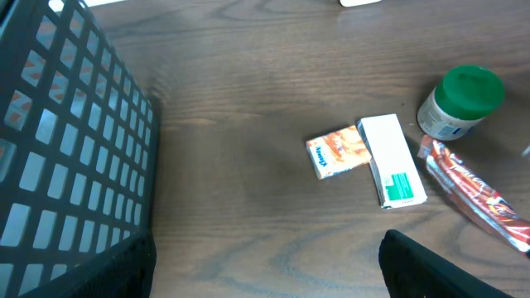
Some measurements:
1. If this photo were rotated 90 degrees clockwise, would the green cap near <469, 89> end up nearer the top or bottom?
bottom
2. If this photo were rotated a quarter turn clockwise, which part would the green cap near <469, 89> end up in, top or bottom?
bottom
